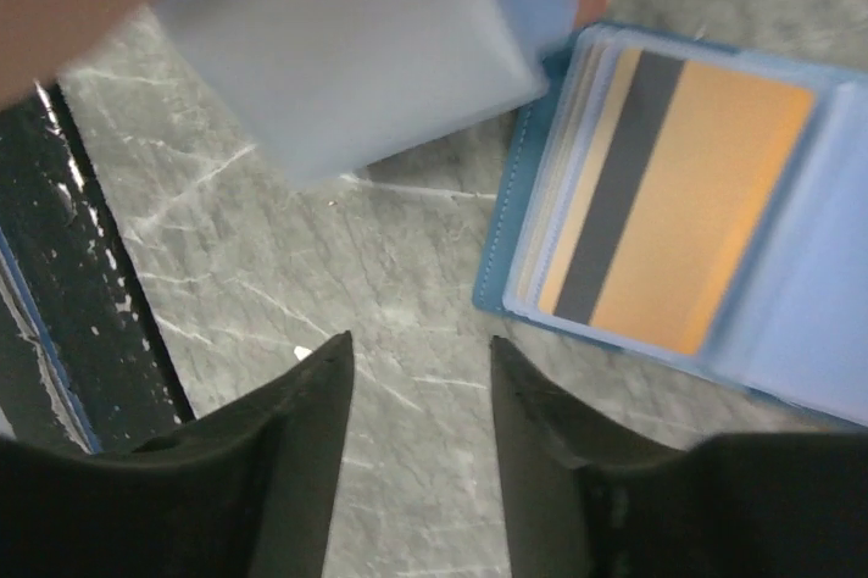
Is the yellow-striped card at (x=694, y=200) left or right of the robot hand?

right

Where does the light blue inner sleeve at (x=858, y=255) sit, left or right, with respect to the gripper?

right

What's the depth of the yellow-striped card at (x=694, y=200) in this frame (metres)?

approximately 0.159 metres

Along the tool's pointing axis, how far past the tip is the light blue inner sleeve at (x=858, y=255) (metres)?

approximately 0.024 metres

